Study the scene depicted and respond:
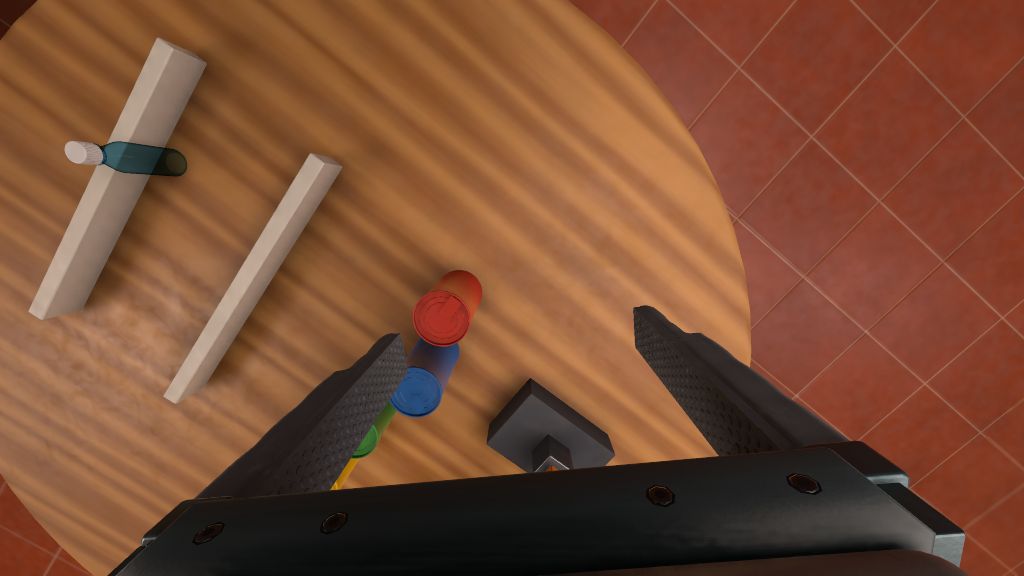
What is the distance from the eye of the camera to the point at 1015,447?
1389 mm

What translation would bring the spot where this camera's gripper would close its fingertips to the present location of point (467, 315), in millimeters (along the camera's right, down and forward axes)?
(-50, 0, 183)

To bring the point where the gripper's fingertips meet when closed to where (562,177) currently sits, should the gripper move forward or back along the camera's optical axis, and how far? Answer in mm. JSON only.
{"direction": "forward", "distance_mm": 259}

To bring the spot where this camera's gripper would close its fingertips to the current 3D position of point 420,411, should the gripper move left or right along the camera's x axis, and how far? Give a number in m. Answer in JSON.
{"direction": "left", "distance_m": 0.106}

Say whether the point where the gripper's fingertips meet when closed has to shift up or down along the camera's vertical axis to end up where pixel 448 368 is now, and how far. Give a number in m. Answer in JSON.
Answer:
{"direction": "down", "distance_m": 0.070}

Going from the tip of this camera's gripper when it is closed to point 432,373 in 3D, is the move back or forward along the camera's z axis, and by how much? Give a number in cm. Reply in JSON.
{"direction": "forward", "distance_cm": 19.9}

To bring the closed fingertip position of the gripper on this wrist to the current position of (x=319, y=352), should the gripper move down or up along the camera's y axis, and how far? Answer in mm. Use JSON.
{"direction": "down", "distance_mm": 64}

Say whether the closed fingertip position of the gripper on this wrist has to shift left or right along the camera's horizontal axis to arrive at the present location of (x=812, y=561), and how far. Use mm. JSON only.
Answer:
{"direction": "right", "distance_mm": 38}

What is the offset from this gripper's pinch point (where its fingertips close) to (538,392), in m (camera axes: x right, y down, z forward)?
(0.033, 0.115, 0.300)

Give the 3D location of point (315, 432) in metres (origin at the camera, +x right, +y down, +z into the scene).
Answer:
(-0.065, 0.048, 0.121)

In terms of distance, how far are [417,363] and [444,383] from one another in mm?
40

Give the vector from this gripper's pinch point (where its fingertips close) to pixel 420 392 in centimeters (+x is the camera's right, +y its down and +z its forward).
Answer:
(-10.6, 8.8, 20.6)

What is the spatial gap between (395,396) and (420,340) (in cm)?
9.7

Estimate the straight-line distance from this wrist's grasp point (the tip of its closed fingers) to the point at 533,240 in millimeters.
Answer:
295

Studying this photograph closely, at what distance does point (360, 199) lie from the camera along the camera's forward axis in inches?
18.85

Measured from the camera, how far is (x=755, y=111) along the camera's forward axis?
1.146 meters

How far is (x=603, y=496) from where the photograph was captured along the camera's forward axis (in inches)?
2.56

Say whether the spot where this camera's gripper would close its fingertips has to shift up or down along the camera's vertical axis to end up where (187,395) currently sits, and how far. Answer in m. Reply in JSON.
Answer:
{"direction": "down", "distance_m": 0.123}

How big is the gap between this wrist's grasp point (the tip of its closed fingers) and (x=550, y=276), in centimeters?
29.7

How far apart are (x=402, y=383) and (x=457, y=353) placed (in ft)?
0.370
